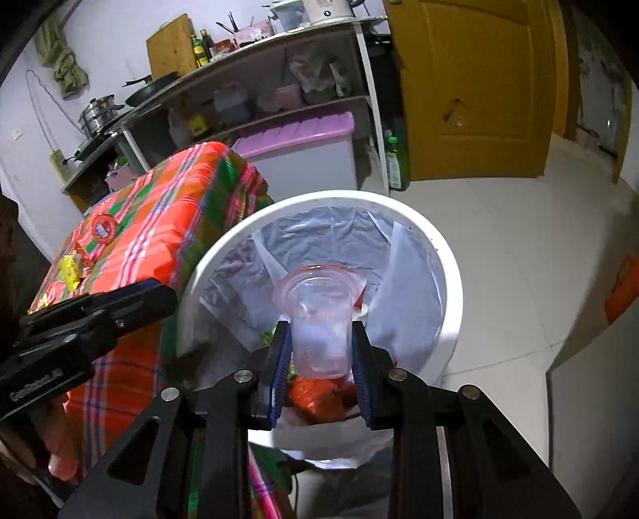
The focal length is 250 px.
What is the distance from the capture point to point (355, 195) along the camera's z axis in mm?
250

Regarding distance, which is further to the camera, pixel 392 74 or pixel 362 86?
pixel 362 86

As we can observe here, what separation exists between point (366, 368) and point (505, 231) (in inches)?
38.25

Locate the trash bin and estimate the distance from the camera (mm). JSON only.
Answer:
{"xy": [447, 280], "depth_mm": 157}

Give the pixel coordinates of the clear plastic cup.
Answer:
(320, 319)

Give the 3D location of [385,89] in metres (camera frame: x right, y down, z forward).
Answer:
(0.276, -0.730, 0.782)

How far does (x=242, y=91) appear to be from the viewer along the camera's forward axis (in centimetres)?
87.8

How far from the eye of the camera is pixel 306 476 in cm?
42.5

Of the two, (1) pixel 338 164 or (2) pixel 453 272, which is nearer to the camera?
(2) pixel 453 272

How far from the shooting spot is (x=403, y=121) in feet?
2.72

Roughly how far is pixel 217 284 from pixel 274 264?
0.08 metres

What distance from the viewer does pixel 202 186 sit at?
11.58 inches

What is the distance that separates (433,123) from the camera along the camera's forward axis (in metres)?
0.79

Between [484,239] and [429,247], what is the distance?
75.8cm

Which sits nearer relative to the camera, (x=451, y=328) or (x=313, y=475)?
(x=451, y=328)

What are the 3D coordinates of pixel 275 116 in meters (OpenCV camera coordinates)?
(-0.192, -0.680, 0.939)

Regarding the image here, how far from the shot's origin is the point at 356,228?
0.896 feet

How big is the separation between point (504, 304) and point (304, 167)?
870mm

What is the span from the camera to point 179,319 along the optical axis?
0.19 m
